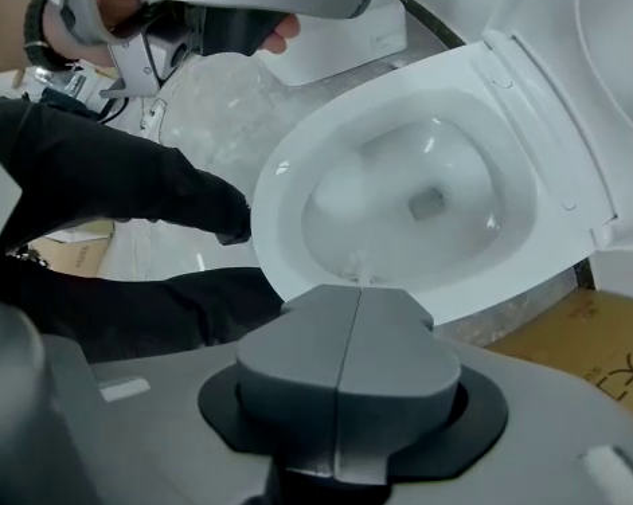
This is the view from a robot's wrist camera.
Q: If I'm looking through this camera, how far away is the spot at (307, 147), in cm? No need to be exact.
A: 27
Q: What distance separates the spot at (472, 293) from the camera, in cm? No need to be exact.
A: 20
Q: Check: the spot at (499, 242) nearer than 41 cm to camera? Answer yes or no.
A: Yes
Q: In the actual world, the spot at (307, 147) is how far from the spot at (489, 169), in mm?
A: 327
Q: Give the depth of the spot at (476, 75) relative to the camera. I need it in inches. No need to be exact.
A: 7
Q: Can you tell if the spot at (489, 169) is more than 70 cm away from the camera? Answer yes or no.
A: No
